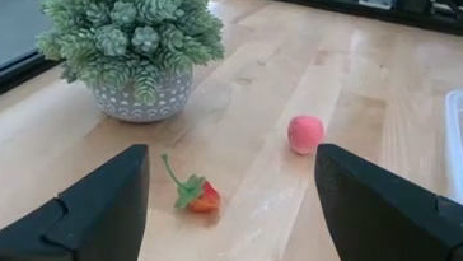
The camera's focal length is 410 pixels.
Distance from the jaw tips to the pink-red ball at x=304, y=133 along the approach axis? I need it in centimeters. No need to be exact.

About 21 centimeters

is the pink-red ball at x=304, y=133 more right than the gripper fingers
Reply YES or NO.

YES

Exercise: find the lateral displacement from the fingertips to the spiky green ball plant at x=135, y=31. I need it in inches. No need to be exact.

Left 2 inches

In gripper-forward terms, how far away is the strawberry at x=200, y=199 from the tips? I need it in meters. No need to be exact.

About 0.14 meters

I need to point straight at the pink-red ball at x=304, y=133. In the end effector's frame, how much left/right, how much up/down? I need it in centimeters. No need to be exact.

Right 8 centimeters, then down 9 centimeters

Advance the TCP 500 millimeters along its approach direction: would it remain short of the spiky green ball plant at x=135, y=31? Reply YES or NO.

NO

